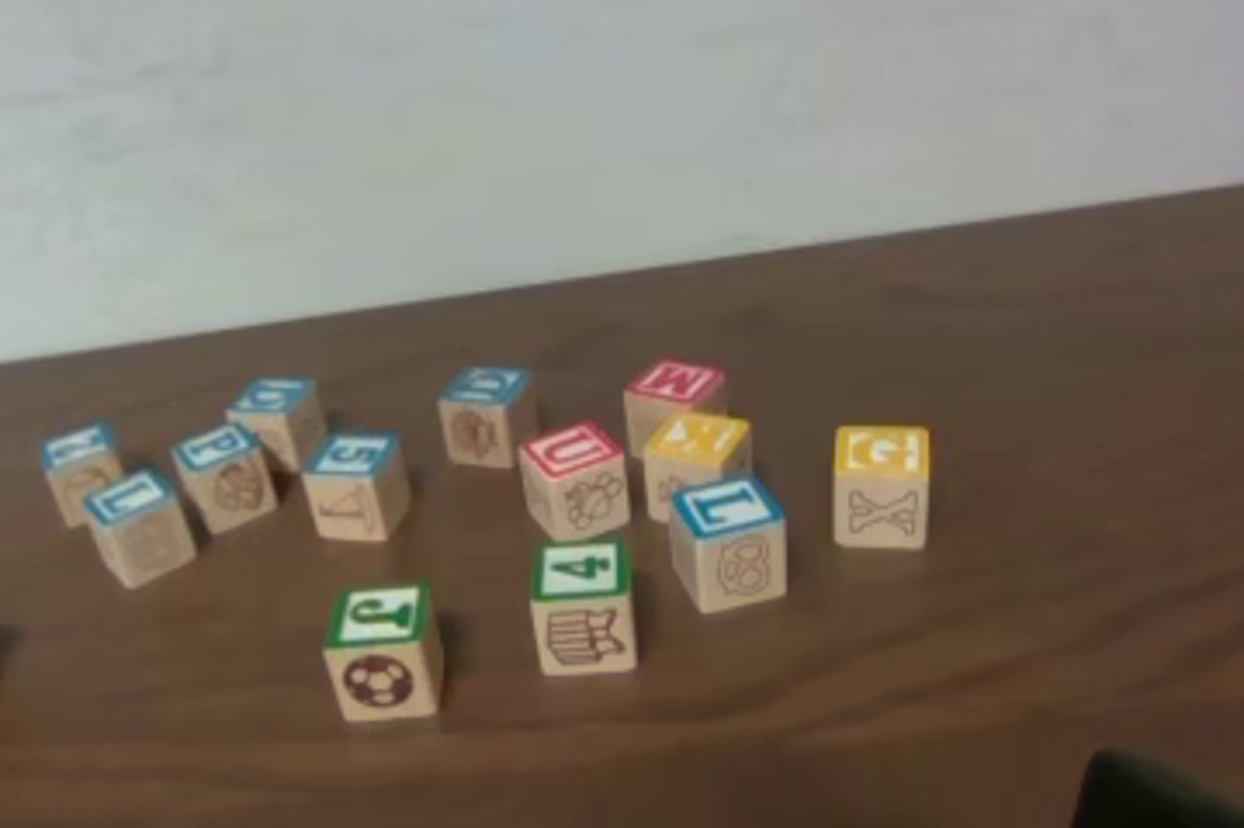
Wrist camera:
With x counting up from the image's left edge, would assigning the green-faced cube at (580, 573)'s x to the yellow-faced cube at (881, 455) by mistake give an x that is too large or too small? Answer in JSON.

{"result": "too small"}

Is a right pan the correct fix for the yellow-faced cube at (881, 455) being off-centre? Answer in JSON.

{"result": "yes"}

